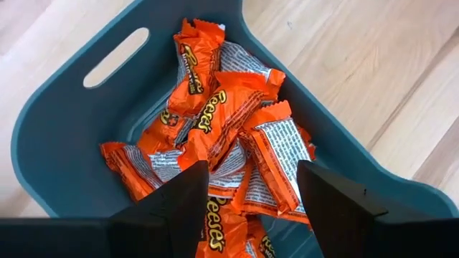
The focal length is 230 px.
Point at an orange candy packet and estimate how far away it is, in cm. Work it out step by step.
Location: (270, 135)
Opposite edges: (260, 109), (298, 204)
Size in pixels = √((298 - 260)² + (204 - 109)²) = 102 px
Actual size ≈ 6.0 cm
Depth = focal length · actual size / size in pixels = 230 · 6.0 / 102 = 13.5 cm
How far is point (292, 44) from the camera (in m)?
0.199
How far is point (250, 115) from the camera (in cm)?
14.1
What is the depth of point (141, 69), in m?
0.156
